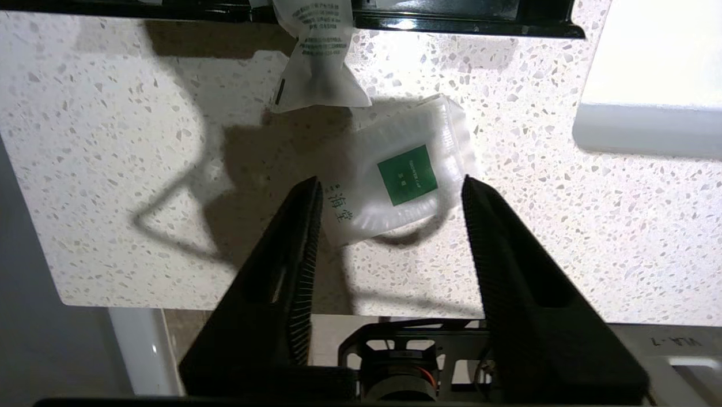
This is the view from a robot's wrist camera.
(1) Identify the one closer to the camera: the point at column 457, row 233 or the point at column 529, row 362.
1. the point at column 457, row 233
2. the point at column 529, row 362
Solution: 2. the point at column 529, row 362
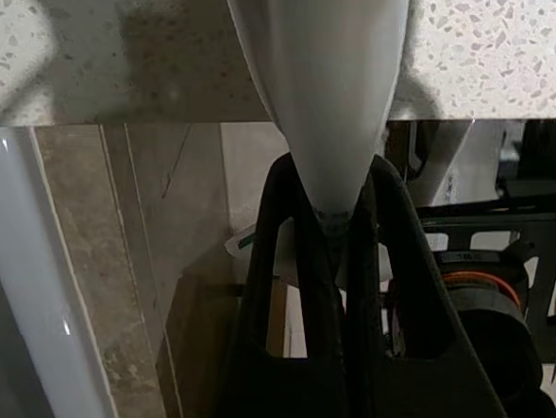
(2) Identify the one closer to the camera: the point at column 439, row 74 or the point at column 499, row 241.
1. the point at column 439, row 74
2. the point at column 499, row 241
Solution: 1. the point at column 439, row 74
